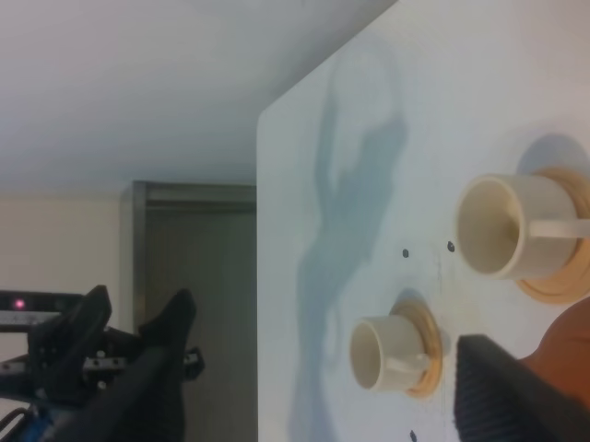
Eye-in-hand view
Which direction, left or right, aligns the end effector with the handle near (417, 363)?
Right
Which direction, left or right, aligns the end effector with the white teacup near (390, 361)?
Right
